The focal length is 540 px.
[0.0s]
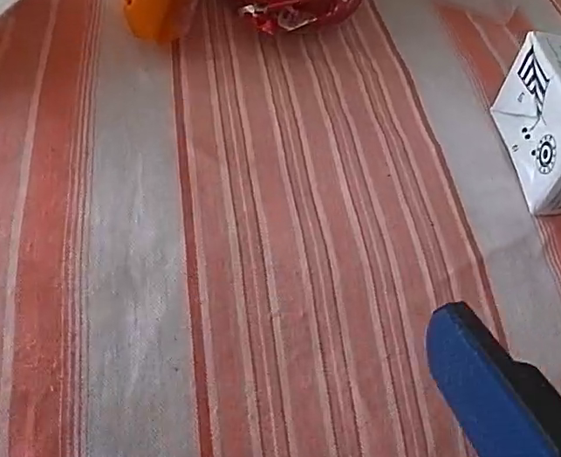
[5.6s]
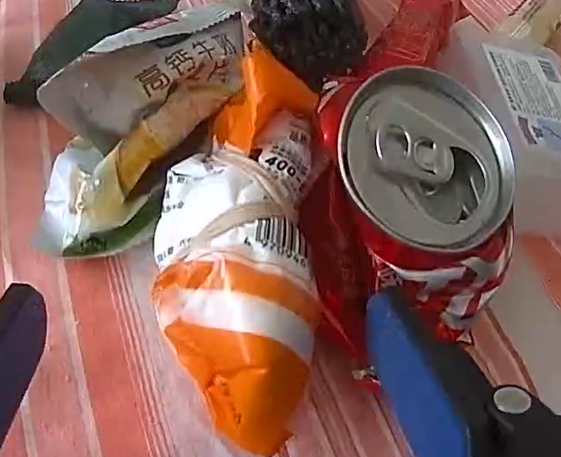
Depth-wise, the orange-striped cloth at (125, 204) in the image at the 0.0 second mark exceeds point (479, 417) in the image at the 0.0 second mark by five centimetres.
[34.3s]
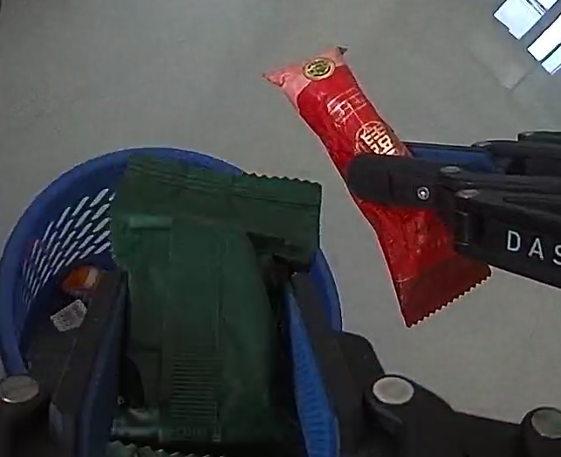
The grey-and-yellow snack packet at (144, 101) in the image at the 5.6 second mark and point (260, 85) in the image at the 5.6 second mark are four centimetres apart.
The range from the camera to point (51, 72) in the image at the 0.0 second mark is sixteen centimetres.
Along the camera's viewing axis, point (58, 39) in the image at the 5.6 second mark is twenty centimetres out.
